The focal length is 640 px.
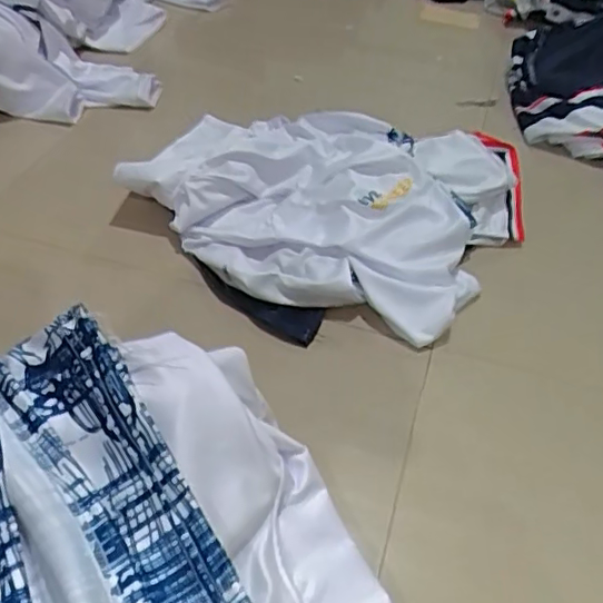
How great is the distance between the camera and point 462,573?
1.768 feet

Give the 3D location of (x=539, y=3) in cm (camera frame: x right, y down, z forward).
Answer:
(46.0, -57.6, 122.9)

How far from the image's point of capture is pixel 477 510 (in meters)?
0.57

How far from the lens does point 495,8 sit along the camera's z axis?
55.28 inches

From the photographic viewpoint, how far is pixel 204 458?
411mm

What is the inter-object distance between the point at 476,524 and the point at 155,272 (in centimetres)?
46.1

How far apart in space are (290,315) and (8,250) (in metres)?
0.35

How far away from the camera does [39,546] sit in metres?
0.34

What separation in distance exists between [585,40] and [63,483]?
3.627 ft

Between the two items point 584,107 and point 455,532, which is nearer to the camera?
point 455,532

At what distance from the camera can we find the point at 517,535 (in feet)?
1.84

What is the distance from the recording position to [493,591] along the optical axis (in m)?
0.53

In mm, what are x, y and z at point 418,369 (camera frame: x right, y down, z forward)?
(125, 73, 675)

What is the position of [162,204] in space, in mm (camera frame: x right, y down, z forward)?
(-175, -123, 802)

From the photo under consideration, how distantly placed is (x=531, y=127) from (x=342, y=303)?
1.590 feet

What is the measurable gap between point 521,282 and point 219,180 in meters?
0.39

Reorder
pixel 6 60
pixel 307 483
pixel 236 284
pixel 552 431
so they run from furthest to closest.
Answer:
pixel 6 60, pixel 236 284, pixel 552 431, pixel 307 483

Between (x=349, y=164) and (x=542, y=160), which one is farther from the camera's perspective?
(x=542, y=160)

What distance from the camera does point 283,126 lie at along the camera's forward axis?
0.91 metres

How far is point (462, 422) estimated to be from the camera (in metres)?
0.63

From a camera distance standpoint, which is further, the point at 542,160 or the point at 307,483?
the point at 542,160

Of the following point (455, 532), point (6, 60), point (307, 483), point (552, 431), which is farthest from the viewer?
point (6, 60)

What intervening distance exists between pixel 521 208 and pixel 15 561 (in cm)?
72.4
